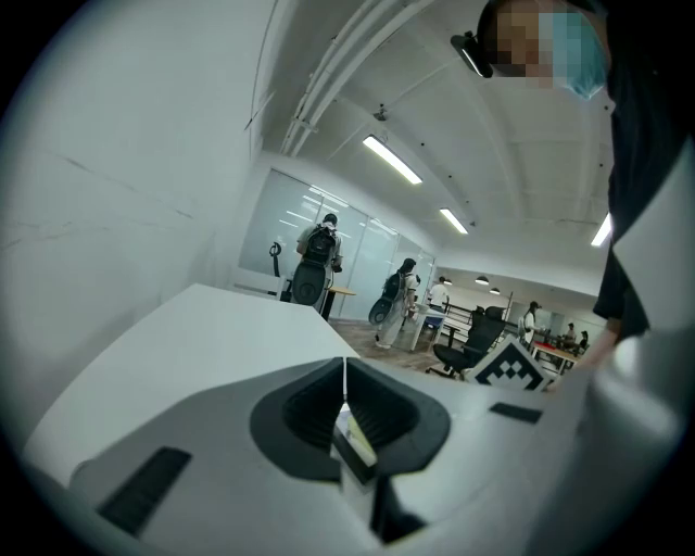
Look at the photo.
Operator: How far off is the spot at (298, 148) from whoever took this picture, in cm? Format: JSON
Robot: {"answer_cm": 205.6}
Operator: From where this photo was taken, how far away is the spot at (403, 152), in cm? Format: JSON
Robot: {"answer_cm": 237.9}
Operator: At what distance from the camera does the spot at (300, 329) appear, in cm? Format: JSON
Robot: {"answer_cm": 54.8}
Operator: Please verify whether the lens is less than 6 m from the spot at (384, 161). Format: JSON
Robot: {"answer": true}
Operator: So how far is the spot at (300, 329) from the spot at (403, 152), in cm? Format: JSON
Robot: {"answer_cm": 322.6}
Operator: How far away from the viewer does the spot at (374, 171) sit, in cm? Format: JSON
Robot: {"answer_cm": 311.0}
